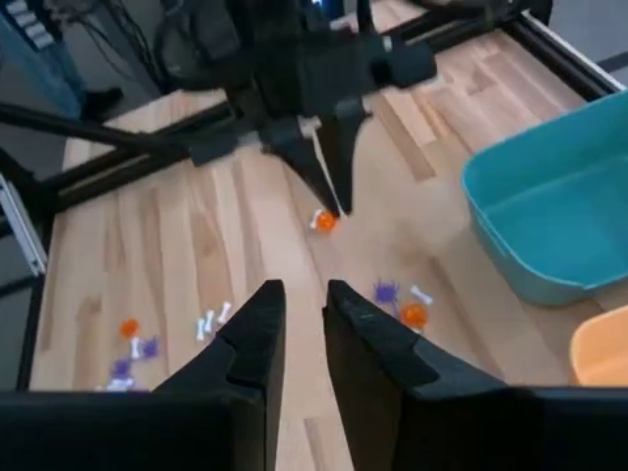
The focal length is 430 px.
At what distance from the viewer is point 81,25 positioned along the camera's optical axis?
151.7 centimetres

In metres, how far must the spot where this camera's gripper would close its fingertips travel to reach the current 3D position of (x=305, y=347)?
0.329

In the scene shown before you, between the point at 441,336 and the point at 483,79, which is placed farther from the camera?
the point at 483,79

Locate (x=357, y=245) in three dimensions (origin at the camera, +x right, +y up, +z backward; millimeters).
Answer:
(47, -11, -475)

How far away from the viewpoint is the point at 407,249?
45.7 centimetres

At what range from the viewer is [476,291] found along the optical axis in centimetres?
41.5

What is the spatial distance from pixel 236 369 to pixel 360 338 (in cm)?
2.5

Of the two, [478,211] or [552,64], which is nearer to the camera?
[478,211]

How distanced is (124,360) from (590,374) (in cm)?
44.7

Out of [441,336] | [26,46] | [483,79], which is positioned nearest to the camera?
[441,336]

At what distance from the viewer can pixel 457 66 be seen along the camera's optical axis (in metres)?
0.591

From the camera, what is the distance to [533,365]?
370 mm

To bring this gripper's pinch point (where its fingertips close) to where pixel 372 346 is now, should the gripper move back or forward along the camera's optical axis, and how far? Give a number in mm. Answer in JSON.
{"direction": "back", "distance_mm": 37}

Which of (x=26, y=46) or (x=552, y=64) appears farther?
(x=26, y=46)

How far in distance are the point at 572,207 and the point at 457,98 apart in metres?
0.204

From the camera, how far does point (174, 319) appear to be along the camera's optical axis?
18.90 inches

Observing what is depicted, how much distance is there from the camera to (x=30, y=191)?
1.977 feet

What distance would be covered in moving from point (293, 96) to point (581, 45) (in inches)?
72.61

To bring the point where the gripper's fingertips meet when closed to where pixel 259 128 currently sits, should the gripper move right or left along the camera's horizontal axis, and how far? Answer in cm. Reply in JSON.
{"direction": "left", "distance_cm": 3.7}

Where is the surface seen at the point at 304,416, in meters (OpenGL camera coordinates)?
(-0.010, -0.166, -0.389)

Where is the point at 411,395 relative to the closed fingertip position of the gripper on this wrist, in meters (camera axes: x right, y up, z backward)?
(0.014, -0.004, 0.050)

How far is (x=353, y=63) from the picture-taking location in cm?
24.4

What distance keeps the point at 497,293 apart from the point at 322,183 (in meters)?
0.210

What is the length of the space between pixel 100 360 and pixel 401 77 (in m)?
0.438

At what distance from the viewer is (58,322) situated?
0.520 metres

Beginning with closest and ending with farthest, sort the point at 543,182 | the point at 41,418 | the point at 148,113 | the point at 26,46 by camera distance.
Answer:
1. the point at 41,418
2. the point at 543,182
3. the point at 148,113
4. the point at 26,46

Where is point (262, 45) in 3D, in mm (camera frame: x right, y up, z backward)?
(-34, 123, -271)
